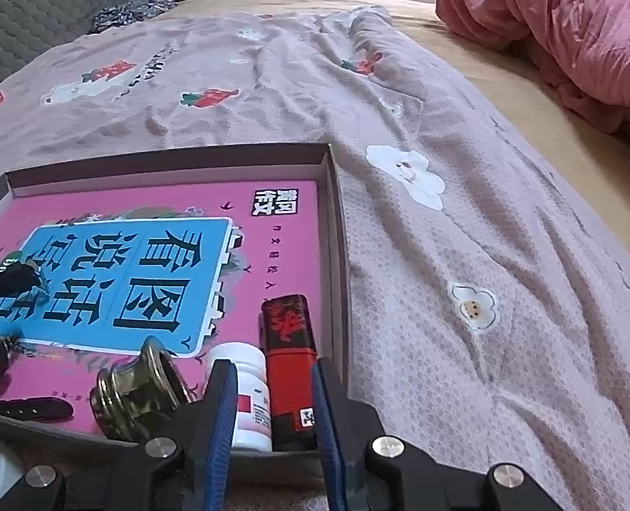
- Looking at this photo, what's the depth of pixel (473,493)?
- 6.8cm
- in the picture how much farther away pixel (294,109) is than pixel (94,313)
- 22.4cm
- As seen in the photo, which lies farther from the camera: pixel (257,78) or pixel (150,194)?
- pixel (257,78)
- I'd like the distance from the camera to pixel (199,221).
- 26.5cm
- is the camera less than 6cm away from pixel (66,465)
- nope
